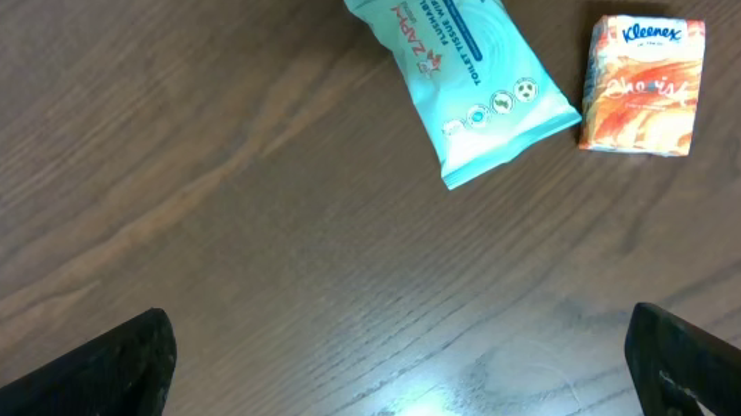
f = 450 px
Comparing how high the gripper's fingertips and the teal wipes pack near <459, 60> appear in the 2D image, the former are lower.
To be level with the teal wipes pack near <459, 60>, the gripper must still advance 7 inches.
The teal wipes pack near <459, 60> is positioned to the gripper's right.
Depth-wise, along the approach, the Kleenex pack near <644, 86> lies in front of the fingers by 7 inches.
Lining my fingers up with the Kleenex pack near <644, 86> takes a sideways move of 5 inches to the right.
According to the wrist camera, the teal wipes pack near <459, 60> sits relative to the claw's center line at 1 inch up.
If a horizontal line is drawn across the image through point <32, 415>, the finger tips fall above it.
